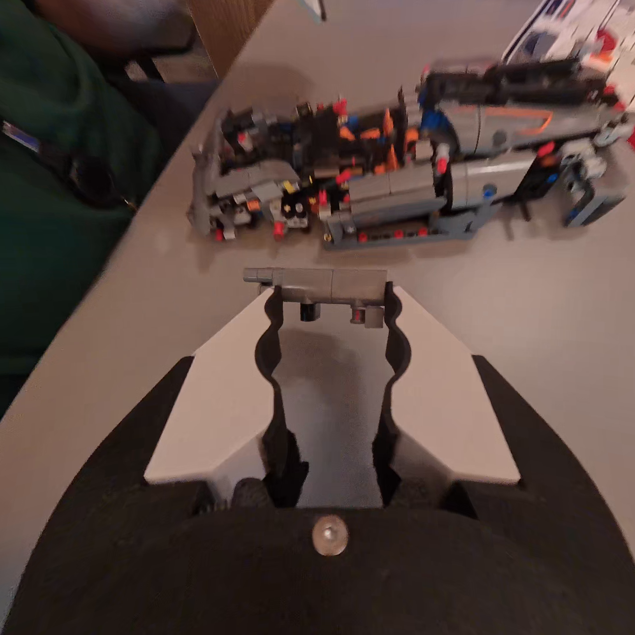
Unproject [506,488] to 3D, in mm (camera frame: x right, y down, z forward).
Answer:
(37, 33, 58)

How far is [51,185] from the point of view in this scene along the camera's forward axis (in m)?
0.21

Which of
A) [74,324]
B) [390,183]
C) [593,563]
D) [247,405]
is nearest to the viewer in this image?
[593,563]

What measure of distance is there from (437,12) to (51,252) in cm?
38.6

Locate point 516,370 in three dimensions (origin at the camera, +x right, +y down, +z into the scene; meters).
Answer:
(0.116, 0.031, 0.176)

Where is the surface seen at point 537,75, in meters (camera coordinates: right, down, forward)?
(0.127, -0.139, 0.173)

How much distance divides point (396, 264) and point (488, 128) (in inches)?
3.55

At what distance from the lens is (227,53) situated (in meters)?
0.62

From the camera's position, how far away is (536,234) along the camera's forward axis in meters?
0.20

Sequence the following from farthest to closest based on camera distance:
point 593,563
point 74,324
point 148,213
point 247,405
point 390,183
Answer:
point 148,213
point 74,324
point 390,183
point 247,405
point 593,563

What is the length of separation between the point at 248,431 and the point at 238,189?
170mm

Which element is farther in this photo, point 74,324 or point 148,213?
point 148,213

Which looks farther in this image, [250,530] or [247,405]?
[247,405]

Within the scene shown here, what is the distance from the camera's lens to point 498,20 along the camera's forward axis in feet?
0.90

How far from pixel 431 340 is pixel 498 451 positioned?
1.52 inches

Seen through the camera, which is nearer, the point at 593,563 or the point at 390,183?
the point at 593,563

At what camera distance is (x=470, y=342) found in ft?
0.61

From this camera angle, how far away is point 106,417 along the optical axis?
0.21 metres

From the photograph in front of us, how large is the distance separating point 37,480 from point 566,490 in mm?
269

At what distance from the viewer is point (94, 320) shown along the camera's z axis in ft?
0.77

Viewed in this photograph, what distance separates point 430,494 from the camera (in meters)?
0.07

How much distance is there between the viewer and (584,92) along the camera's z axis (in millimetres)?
165

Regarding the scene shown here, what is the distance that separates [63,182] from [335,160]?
18.0 centimetres
